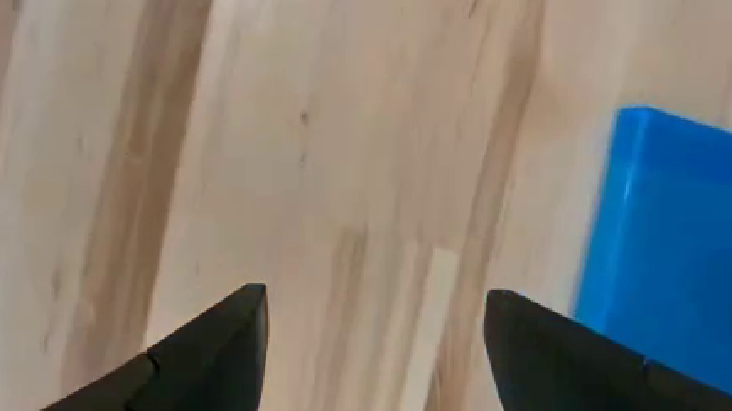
Operator: distance from camera to point (633, 337)?
Robot: about 183 mm
Operator: How far from the camera would you say point (495, 179) is?
Robot: about 168 mm
Operator: How far back from the lens is point (120, 95)?
Robot: about 131 mm
Operator: Does the camera see point (96, 352) at a greater distance than point (714, 287)? Yes or no?
Robot: no
Operator: How far is point (96, 352) from point (343, 155)?
Robot: about 82 mm
